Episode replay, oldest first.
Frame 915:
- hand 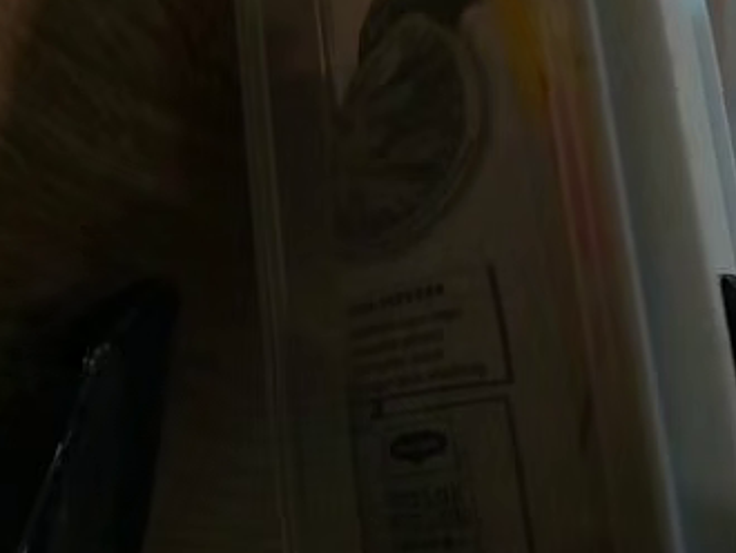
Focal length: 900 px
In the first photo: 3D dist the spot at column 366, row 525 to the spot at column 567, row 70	2.1 inches.
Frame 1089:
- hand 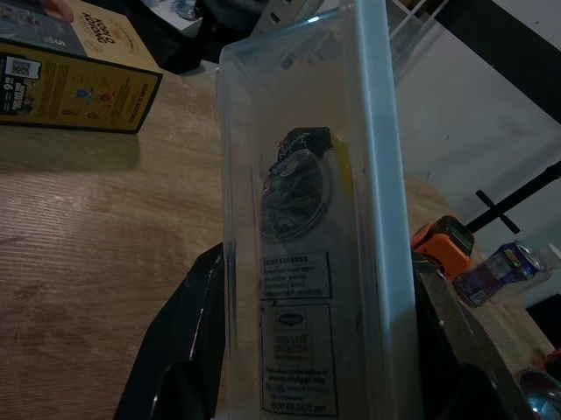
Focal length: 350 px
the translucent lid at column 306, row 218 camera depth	3.6 inches.
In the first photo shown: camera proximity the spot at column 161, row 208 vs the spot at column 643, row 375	The spot at column 643, row 375.
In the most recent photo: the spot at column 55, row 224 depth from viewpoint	9.7 inches.
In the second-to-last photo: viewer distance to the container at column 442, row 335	3.8 inches.
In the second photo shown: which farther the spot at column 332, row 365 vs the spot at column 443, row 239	The spot at column 443, row 239.
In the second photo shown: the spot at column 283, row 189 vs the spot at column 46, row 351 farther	The spot at column 46, row 351.
